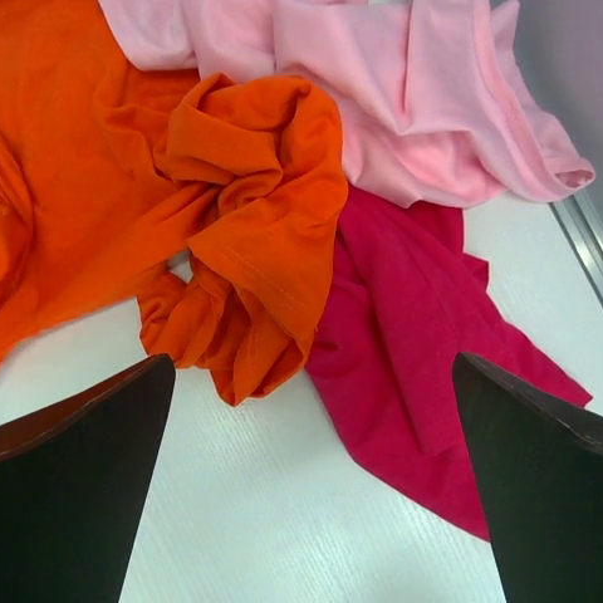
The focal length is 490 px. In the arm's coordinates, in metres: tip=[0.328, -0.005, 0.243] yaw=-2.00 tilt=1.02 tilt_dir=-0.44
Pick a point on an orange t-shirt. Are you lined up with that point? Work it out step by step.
Orange t-shirt: pixel (69, 168)
Where the gripper would land if lowered straight down: (307, 371)
Gap right in the image ≈ -0.177 m
Gap up in the image ≈ 0.148 m
Image right, in the arm's axes = (cos(yaw), sin(yaw)) = (cos(-2.00), sin(-2.00)) = (-0.416, -0.909)
Image up, in the arm's axes = (-sin(yaw), cos(yaw)) = (0.909, -0.416)
Move = gap right × image right + gap up × image up = -0.177 × (-0.416, -0.909) + 0.148 × (0.909, -0.416) = (0.208, 0.099) m
New position = tip + move = (0.328, -0.005) + (0.208, 0.099) = (0.536, 0.094) m
Distance to move = √(0.208² + 0.099²) = 0.230 m
Lined up (within 0.02 m)? 0.230 ≥ 0.02, so no
